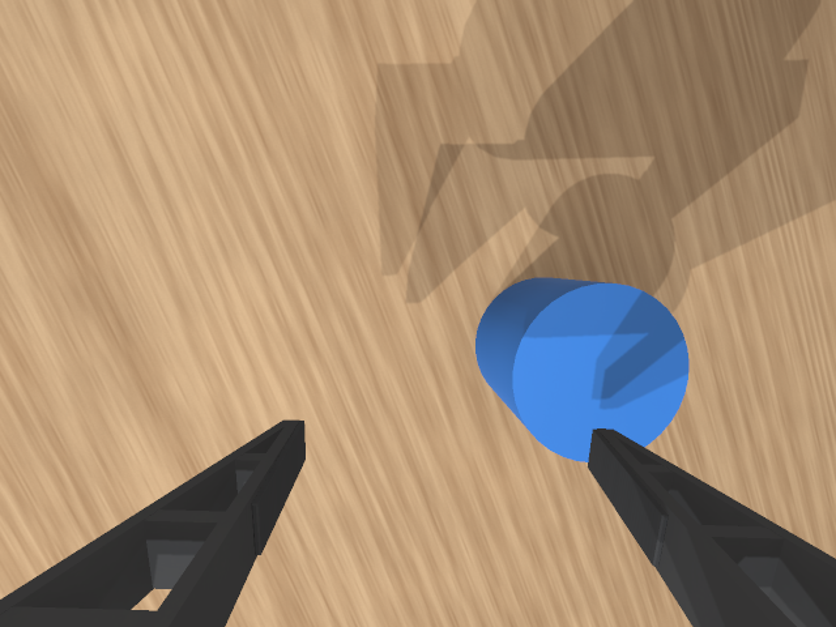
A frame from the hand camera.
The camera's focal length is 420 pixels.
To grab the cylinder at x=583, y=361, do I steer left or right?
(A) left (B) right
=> B
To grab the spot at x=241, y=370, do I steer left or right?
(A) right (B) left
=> B
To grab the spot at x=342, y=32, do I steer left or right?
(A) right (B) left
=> B
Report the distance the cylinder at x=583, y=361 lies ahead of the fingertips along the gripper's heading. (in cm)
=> 2.1 cm
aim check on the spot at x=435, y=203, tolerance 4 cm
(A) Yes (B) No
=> B
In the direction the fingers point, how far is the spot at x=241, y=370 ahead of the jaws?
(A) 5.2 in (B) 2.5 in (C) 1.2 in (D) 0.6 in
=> B
